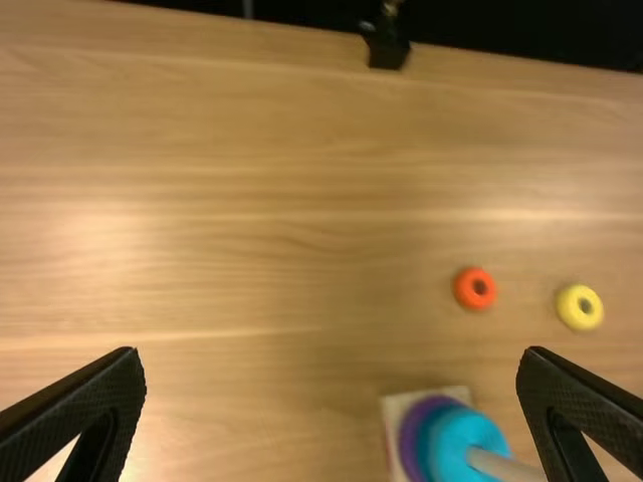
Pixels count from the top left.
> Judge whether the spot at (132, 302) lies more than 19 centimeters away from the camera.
yes
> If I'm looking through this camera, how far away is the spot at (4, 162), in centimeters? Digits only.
34.1
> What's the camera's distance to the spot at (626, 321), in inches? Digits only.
17.7
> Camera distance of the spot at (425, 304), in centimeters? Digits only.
39.5
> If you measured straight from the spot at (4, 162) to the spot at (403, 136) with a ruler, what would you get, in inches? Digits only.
15.4
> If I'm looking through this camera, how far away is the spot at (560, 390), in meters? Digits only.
0.069
